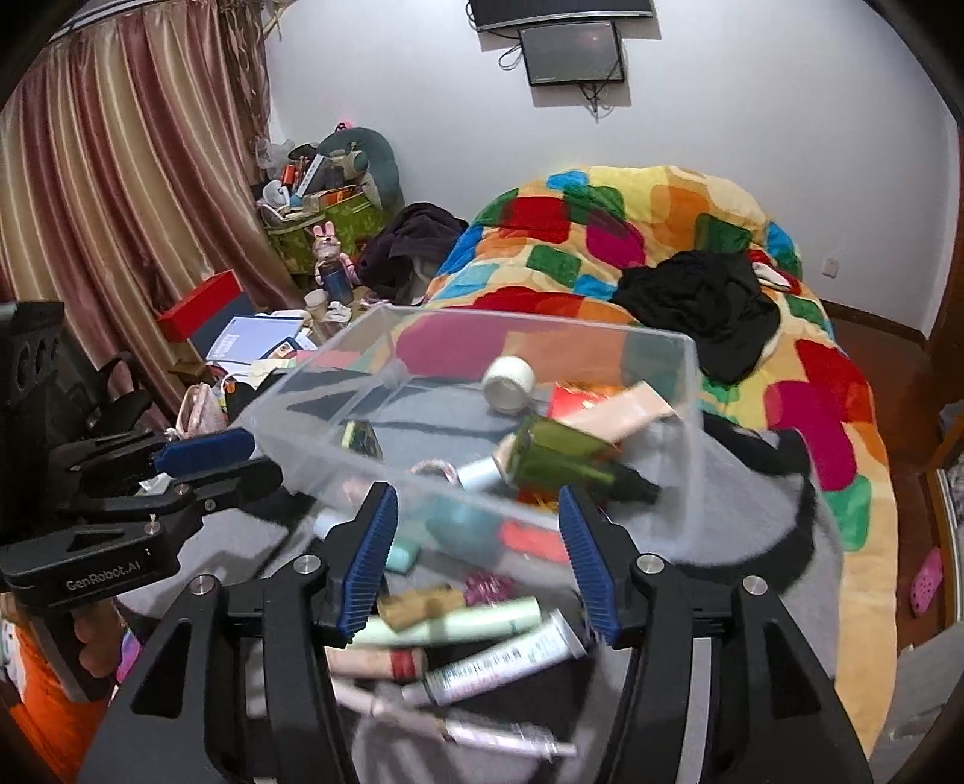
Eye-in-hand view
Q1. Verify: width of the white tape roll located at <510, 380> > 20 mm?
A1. Yes.

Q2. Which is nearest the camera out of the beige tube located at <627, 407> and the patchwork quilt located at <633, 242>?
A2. Looks like the beige tube.

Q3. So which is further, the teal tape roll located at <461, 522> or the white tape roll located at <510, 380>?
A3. I think the white tape roll.

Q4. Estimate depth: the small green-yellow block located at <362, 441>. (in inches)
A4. About 9.5 in.

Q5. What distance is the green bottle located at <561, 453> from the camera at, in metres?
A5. 0.190 m from the camera.

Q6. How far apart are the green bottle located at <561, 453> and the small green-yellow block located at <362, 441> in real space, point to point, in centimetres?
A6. Roughly 13.1 cm.

